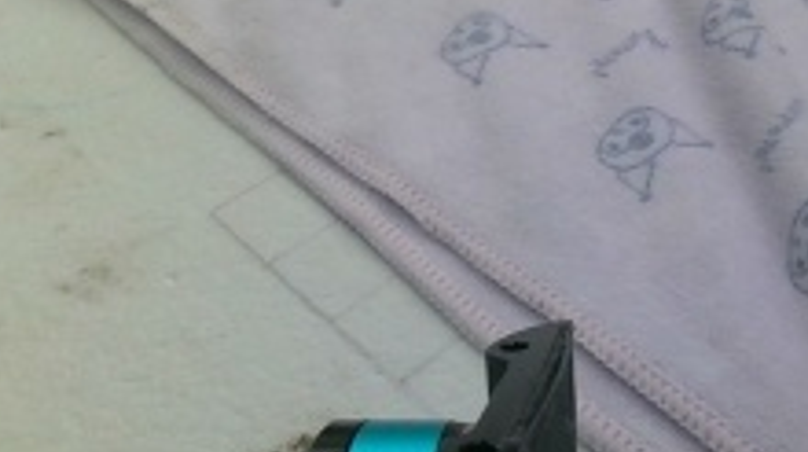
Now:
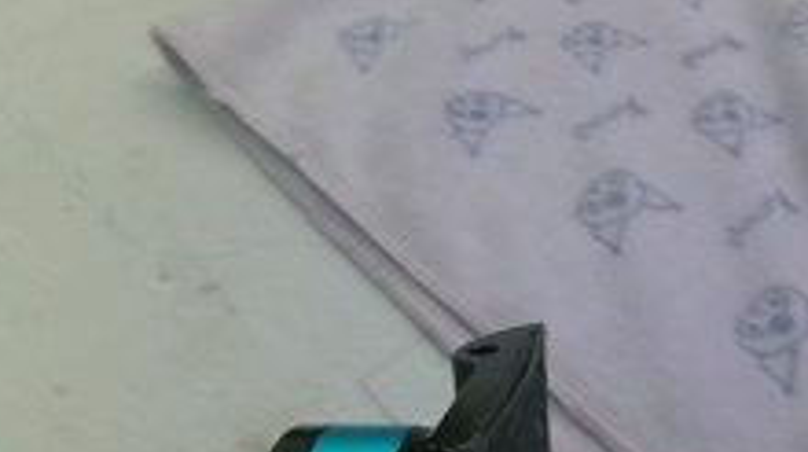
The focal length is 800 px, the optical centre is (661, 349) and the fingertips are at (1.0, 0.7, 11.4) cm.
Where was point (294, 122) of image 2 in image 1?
out of view
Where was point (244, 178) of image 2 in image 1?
[93, 33]
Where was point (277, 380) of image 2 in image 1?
[123, 214]
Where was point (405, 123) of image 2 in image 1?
out of view
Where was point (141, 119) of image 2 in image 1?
out of view
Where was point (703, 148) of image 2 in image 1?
out of view
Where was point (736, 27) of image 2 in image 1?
out of view
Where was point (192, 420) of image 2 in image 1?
[29, 253]
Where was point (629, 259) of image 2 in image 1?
[490, 88]
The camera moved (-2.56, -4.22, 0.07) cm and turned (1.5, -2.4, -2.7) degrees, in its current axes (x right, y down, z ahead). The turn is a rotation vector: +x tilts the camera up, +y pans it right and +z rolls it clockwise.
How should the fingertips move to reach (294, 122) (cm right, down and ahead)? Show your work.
Match in image 1: out of view, so can't triangulate
Depth ~ 24.9 cm
Right of the camera = (x - centre x) * depth / focal length = (294 - 661) * 24.9 / 800 = -11.4 cm
Down from the camera = (y - centre y) * depth / focal length = (122 - 349) * 24.9 / 800 = -7.1 cm
Offset = (right, down, depth) - fingertips = (-11.4, -7.1, 24.9) - (1.0, 0.7, 11.4) = (-12.4, -7.8, 13.5) cm
If I closed now, would that point be between the fingertips? no
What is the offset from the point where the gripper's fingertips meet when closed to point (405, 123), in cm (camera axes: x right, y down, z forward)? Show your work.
Match in image 1: out of view, so can't triangulate
Depth ~ 25.3 cm
Right of the camera = (x - centre x) * depth / focal length = (405 - 661) * 25.3 / 800 = -8.1 cm
Down from the camera = (y - centre y) * depth / focal length = (123 - 349) * 25.3 / 800 = -7.1 cm
Offset = (right, down, depth) - fingertips = (-8.1, -7.1, 25.3) - (1.0, 0.7, 11.4) = (-9.1, -7.8, 13.9) cm
If I closed now, would that point be between the fingertips? no
